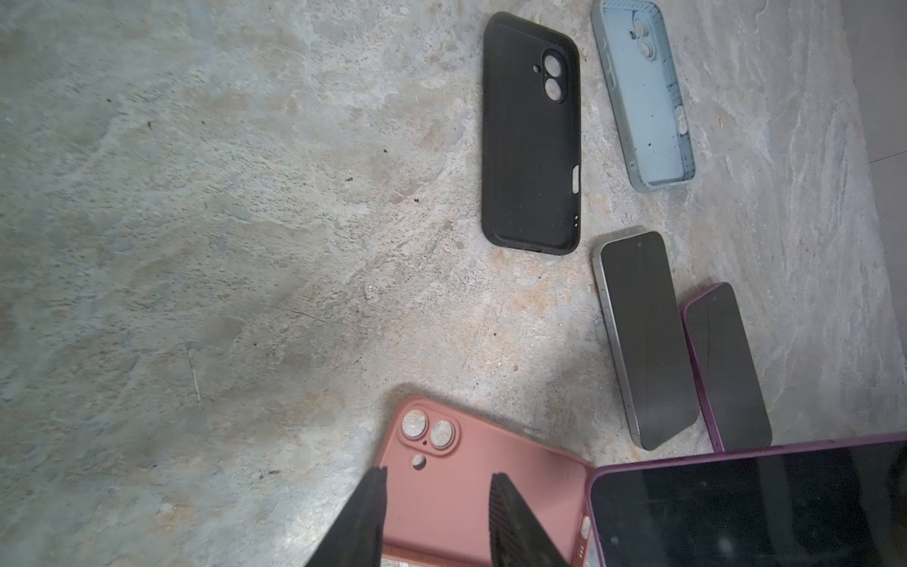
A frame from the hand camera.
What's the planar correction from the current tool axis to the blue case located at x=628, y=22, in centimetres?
Move 16.7 centimetres to the right and 16.7 centimetres up.
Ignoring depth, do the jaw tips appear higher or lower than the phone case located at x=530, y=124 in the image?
The jaw tips are lower in the image.
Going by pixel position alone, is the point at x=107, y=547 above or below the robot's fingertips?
In the frame, the point at x=107, y=547 is below the robot's fingertips.
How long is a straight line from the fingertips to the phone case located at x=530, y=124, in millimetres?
Around 221 millimetres, I'd say.
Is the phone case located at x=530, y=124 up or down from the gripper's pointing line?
It's up.
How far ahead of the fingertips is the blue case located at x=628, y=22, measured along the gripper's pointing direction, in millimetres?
Still 278 millimetres.
